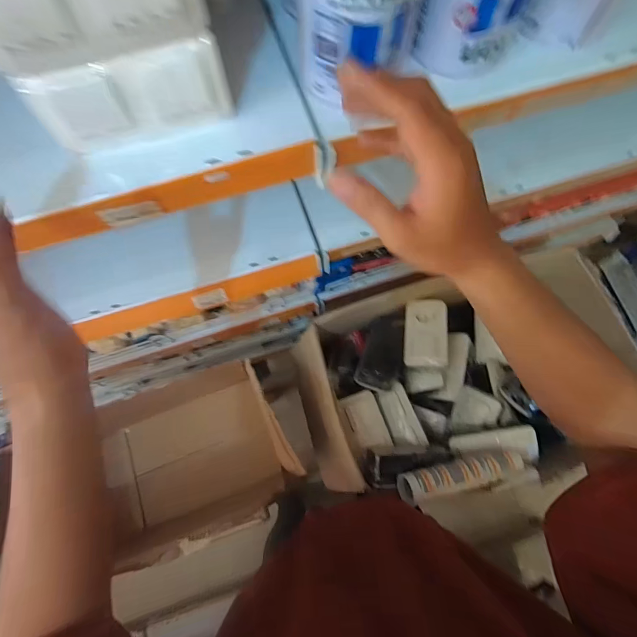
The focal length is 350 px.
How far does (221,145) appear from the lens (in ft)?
1.247

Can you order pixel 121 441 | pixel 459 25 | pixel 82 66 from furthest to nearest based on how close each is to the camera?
pixel 121 441 → pixel 459 25 → pixel 82 66

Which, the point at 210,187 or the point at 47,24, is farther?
the point at 210,187

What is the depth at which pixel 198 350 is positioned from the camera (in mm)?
877

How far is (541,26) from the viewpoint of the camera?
0.354m

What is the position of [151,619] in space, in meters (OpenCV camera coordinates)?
(-0.586, 1.053, 1.239)

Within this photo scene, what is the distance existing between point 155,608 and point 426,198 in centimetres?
167.3

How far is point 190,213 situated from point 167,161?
18.2 centimetres

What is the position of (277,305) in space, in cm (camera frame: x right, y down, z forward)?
(-8.7, -2.8, 74.3)

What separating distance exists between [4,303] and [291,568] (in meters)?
0.406

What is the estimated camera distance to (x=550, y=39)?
1.189 feet

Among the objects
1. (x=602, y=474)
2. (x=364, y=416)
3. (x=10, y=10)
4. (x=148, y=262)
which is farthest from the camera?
(x=364, y=416)

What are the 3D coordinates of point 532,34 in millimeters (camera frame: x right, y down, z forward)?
(219, -290, 361)

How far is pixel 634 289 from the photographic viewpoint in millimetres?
1460

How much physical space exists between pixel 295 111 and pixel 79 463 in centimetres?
39.0

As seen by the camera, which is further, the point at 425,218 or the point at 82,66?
the point at 82,66

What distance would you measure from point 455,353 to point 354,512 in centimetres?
39.7

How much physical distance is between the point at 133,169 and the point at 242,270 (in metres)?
0.215

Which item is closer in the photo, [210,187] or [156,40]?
[156,40]

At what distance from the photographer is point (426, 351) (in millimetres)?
694

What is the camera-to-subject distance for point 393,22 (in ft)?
0.908

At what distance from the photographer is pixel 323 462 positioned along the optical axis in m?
0.682

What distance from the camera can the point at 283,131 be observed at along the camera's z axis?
15.47 inches
